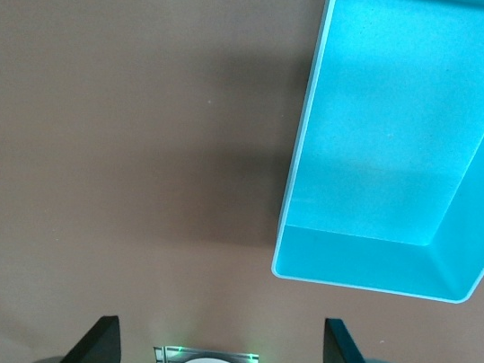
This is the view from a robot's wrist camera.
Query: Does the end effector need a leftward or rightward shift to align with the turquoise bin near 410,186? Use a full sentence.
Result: The turquoise bin near 410,186 lies to the gripper's right.
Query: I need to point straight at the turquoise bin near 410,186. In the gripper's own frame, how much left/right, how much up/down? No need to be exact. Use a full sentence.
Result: Aligning the claw with the turquoise bin near 410,186 in the tool frame takes 0.23 metres right and 0.04 metres up.
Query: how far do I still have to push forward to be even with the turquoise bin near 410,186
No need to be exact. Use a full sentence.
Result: The approach depth from the fingertips to the turquoise bin near 410,186 is about 0.29 metres.
